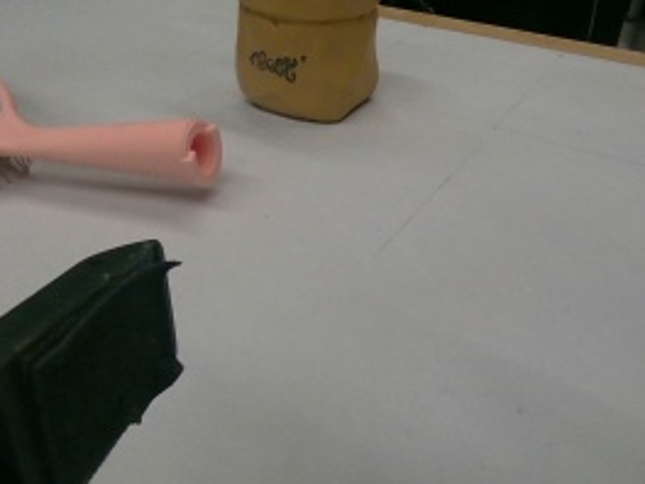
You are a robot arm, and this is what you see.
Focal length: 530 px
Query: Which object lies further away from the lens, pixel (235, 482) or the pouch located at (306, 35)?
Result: pouch located at (306, 35)
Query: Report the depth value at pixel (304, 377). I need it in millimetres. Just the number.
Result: 172
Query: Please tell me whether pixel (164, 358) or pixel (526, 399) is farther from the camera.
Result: pixel (526, 399)
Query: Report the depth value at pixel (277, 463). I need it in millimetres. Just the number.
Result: 150
